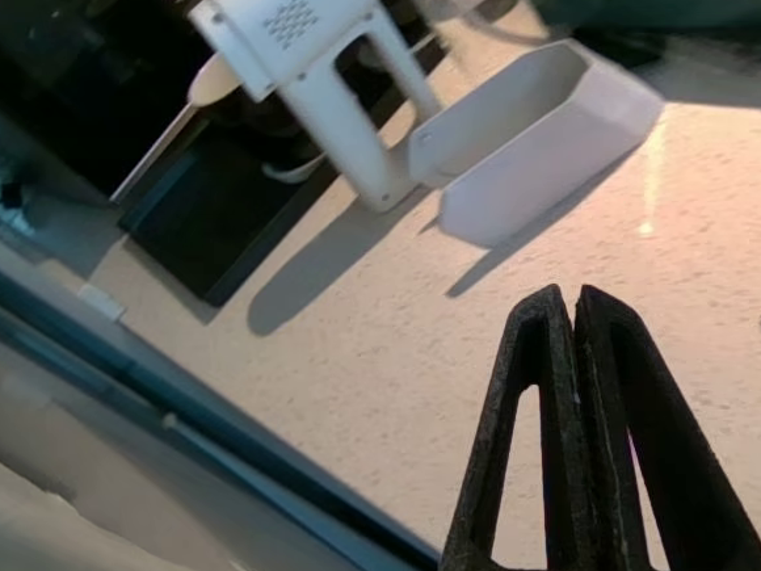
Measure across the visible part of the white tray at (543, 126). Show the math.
Real size ≈ 14.1 cm
Opposite edges: (441, 198), (624, 71)
Size in pixels = √((624 − 441)² + (198 − 71)²) = 223 px
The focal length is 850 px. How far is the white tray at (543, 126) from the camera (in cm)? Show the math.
Distance from the camera = focal length × real size ÷ size in pixels = 850 × 14.1 ÷ 223 = 53.7 cm
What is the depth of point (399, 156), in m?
0.634
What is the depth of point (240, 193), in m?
0.757
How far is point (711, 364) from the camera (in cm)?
41.9
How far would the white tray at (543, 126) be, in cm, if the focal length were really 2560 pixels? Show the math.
Distance from the camera = focal length × real size ÷ size in pixels = 2560 × 14.1 ÷ 223 = 161.9 cm
